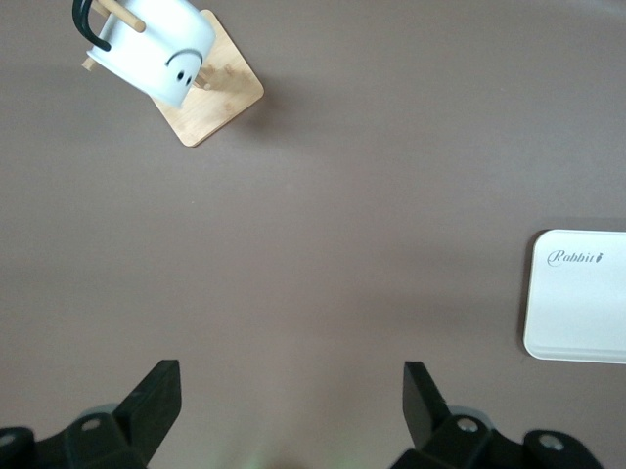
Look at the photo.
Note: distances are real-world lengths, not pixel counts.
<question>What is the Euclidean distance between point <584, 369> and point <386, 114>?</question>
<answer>547 mm or so.</answer>
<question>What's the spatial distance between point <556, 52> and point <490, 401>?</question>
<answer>About 584 mm apart.</answer>
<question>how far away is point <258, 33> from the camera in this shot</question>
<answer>About 605 mm.</answer>
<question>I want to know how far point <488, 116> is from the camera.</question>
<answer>603 mm.</answer>
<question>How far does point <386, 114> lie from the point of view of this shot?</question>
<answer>Maybe 610 mm.</answer>
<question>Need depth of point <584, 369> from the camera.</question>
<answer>642 mm.</answer>
